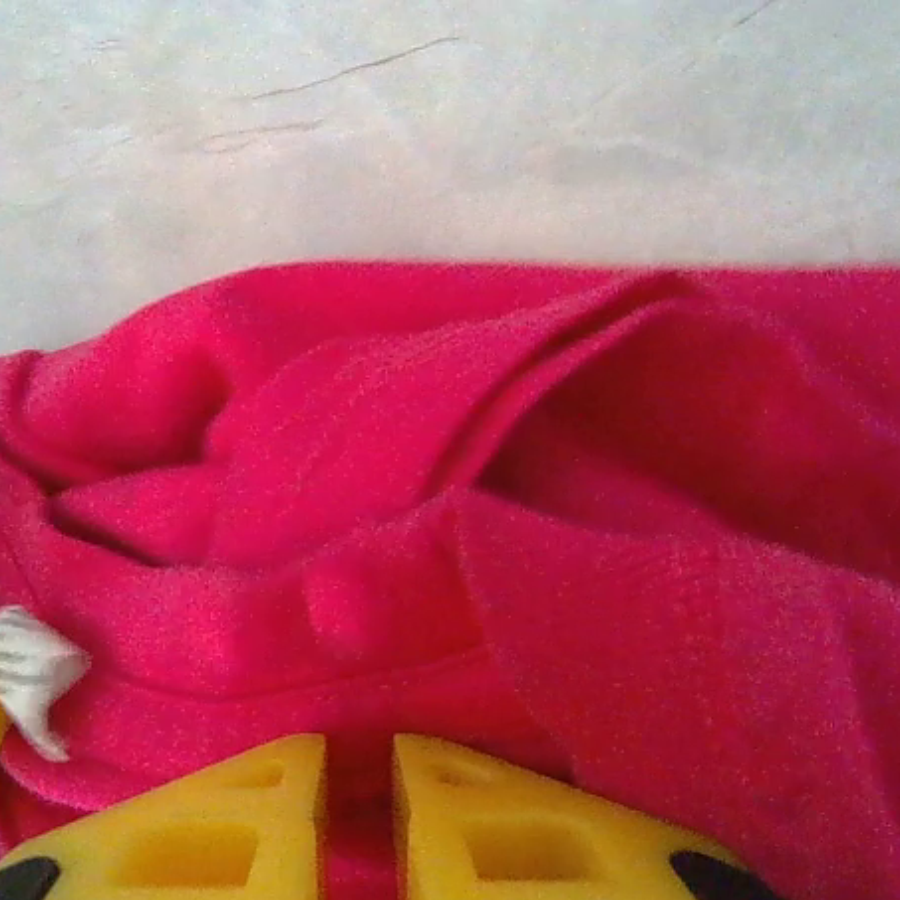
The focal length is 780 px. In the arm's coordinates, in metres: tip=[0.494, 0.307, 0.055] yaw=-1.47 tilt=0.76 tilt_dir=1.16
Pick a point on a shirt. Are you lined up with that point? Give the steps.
Shirt: pixel (376, 499)
Where the gripper would land if lowered vertically: (359, 774)
Error right in the picture ≈ -0.002 m
Error up in the picture ≈ 0.032 m
Picture right, in the arm's axes = (cos(yaw), sin(yaw)) = (cos(-1.47), sin(-1.47)) = (0.101, -0.995)
Picture up, in the arm's axes = (-sin(yaw), cos(yaw)) = (0.995, 0.101)
Move = error right × picture right + error up × picture up = -0.002 × (0.101, -0.995) + 0.032 × (0.995, 0.101) = (0.032, 0.005) m
New position = tip + move = (0.494, 0.307) + (0.032, 0.005) = (0.526, 0.312) m
Distance to move = √(0.032² + 0.005²) = 0.032 m
Lined up (within 0.02 m)? 0.032 ≥ 0.02, so no
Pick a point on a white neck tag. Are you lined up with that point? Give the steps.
White neck tag: pixel (34, 682)
Where the gripper would land if lowered vertically: (359, 774)
Error right in the picture ≈ -0.052 m
Error up in the picture ≈ 0.003 m
Picture right, in the arm's axes = (cos(yaw), sin(yaw)) = (cos(-1.47), sin(-1.47)) = (0.101, -0.995)
Picture up, in the arm's axes = (-sin(yaw), cos(yaw)) = (0.995, 0.101)
Move = error right × picture right + error up × picture up = -0.052 × (0.101, -0.995) + 0.003 × (0.995, 0.101) = (-0.002, 0.052) m
New position = tip + move = (0.494, 0.307) + (-0.002, 0.052) = (0.492, 0.359) m
Distance to move = √((-0.002)² + 0.052²) = 0.052 m
Lined up (within 0.02 m)? 0.052 ≥ 0.02, so no
